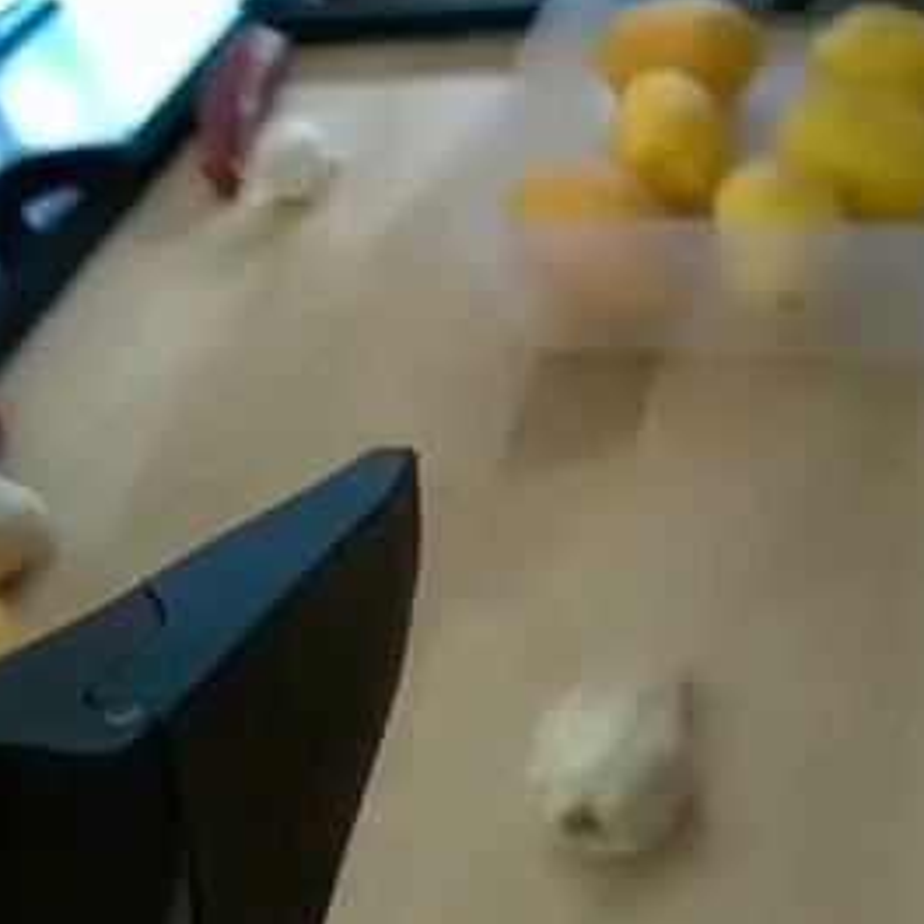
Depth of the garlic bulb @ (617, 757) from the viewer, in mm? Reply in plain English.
The camera is separated from the garlic bulb @ (617, 757) by 270 millimeters.

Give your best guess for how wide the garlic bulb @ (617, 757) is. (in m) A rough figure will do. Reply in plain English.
The garlic bulb @ (617, 757) has a width of 0.04 meters.

